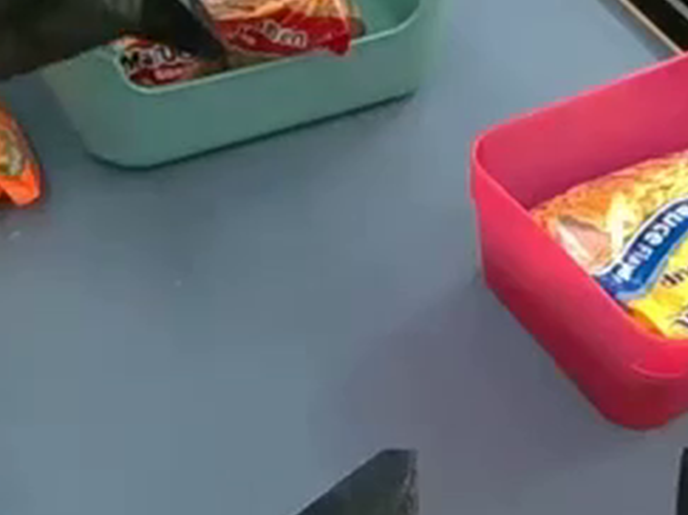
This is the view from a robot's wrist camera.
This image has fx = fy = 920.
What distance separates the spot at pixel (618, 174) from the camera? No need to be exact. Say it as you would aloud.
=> forty centimetres
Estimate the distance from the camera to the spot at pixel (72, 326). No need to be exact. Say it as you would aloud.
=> thirty-nine centimetres
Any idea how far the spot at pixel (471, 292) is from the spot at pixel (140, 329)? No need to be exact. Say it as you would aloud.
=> fourteen centimetres
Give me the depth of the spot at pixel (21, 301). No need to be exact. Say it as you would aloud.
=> forty centimetres
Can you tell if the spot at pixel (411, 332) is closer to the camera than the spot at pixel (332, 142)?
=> yes
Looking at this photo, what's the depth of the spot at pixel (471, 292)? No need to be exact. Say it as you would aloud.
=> forty centimetres
